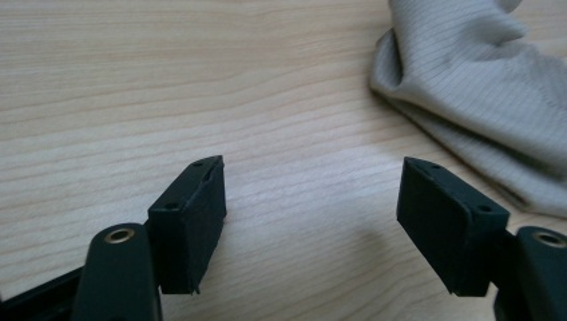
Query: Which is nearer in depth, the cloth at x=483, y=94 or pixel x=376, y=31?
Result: The cloth at x=483, y=94
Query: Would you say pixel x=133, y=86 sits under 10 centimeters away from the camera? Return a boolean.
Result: False
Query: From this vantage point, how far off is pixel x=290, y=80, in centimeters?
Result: 14.9 centimeters
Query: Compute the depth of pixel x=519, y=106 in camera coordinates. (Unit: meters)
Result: 0.150 meters
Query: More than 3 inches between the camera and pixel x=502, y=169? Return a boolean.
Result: True
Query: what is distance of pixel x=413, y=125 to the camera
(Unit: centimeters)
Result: 14.3 centimeters
